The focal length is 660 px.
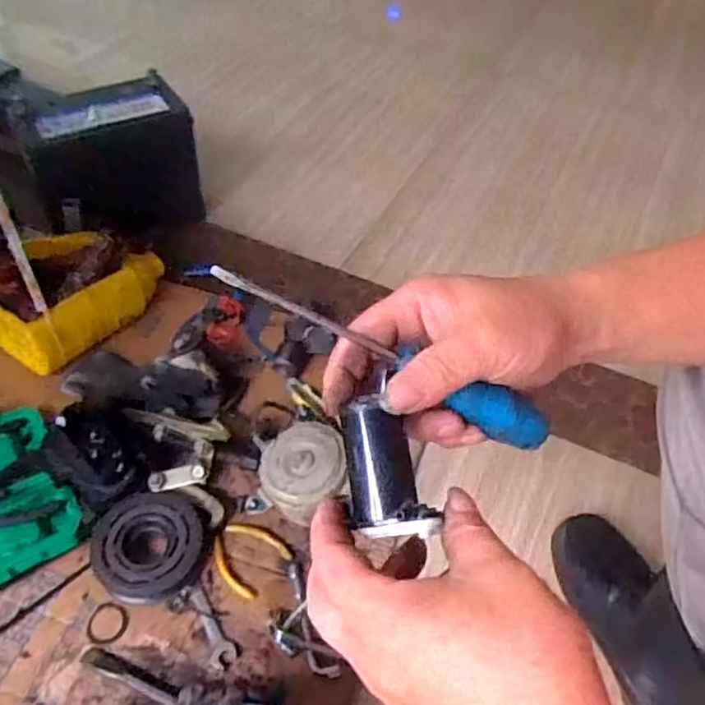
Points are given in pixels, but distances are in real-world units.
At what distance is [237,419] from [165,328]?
238 millimetres

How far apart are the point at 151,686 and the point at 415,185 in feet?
3.042

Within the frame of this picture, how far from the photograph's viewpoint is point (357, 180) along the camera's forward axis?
1.227 metres

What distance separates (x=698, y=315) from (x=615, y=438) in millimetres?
568

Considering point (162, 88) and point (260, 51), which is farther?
point (260, 51)

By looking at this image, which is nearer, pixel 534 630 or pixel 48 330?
pixel 534 630

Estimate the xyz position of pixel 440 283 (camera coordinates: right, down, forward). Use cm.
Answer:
(4.5, -3.5, 33.5)

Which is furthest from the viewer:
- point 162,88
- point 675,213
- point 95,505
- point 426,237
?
point 675,213

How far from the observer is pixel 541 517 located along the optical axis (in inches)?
30.84

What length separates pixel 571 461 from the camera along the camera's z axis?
2.715 ft

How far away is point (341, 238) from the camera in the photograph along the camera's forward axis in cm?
109.5

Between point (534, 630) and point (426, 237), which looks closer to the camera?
point (534, 630)

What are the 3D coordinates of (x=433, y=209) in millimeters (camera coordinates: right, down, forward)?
(146, -257, 1181)

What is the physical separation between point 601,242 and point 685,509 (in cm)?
75.3

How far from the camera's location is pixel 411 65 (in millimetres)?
1587

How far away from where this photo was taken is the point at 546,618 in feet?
0.758

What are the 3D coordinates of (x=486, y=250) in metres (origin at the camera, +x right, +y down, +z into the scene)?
(0.229, -0.174, 1.118)

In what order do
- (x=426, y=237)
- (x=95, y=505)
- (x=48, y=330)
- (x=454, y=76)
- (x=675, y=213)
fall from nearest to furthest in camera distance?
1. (x=95, y=505)
2. (x=48, y=330)
3. (x=426, y=237)
4. (x=675, y=213)
5. (x=454, y=76)

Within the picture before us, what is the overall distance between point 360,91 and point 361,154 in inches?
10.10

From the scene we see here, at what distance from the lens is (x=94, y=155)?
92.9 centimetres

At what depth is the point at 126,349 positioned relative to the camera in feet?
2.977

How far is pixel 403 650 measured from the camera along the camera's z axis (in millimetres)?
237

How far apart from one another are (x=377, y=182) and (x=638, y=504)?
73.6 cm
